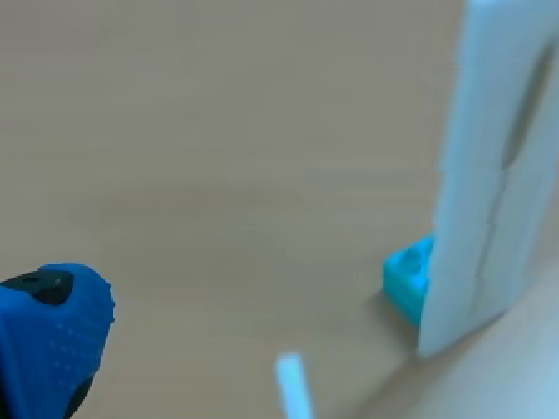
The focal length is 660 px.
### What's the camera's distance to the cyan brick seen at (410, 276)?
Approximately 24.8 cm.

### Please tell me the depth of the spot at pixel (192, 215) as seen from the camera.
Approximately 30.8 cm.

### How far off is the spot at pixel (172, 381) from whoever took this picture?
Approximately 24.9 cm.

### depth of the spot at pixel (128, 75) relative to the spot at pixel (430, 341), how much more
Approximately 14.7 cm.

### Find the distance between the spot at pixel (57, 133) and the camera.
Approximately 35.4 cm.

### Say which is nearer to the lens: the spot at pixel (133, 140) or the spot at pixel (117, 315).
The spot at pixel (117, 315).

